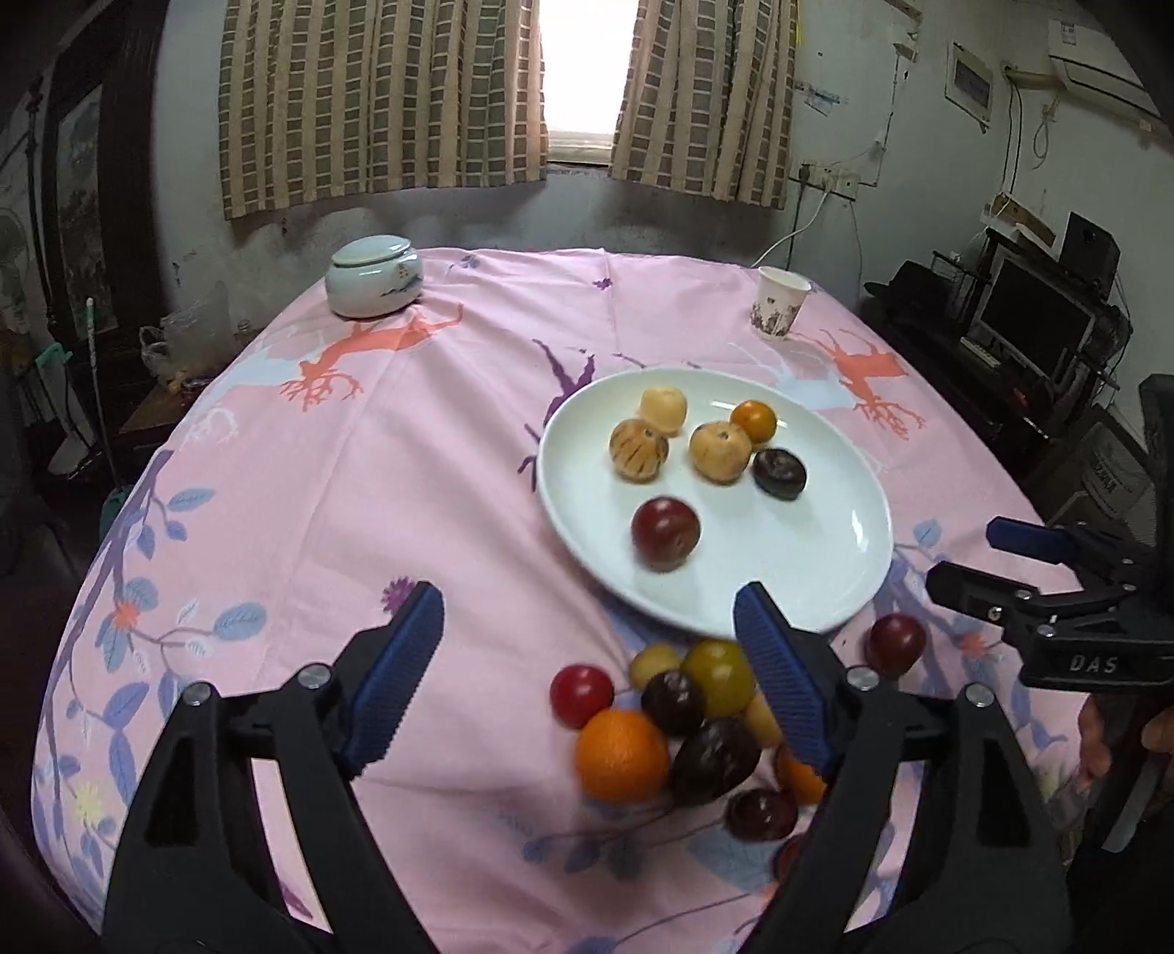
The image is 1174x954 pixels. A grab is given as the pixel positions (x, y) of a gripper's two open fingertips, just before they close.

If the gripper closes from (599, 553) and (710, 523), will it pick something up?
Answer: Yes

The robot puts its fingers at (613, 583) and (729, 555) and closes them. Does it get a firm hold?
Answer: No

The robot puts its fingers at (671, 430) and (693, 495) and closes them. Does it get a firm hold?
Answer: No

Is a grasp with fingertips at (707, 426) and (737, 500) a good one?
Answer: Yes

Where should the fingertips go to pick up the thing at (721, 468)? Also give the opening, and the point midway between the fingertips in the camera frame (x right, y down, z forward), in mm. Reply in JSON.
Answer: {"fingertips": [[675, 444], [758, 476]], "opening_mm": 67, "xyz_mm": [96, -5, 325]}

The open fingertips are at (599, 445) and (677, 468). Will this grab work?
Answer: Yes

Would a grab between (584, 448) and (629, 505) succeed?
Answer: No

